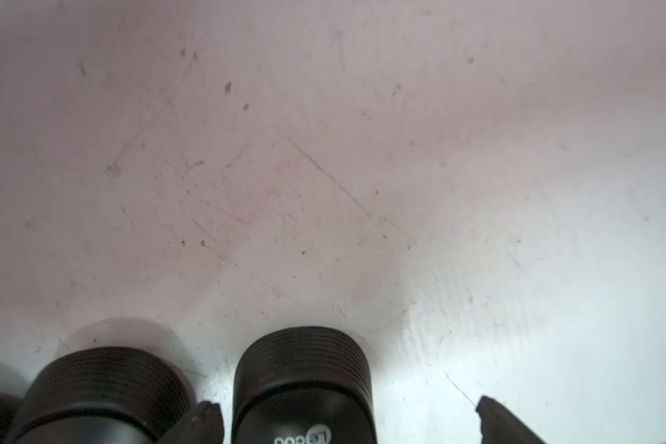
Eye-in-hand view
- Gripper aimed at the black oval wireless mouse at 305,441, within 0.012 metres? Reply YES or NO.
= NO
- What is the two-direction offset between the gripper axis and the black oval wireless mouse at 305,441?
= left by 0.015 metres, down by 0.024 metres
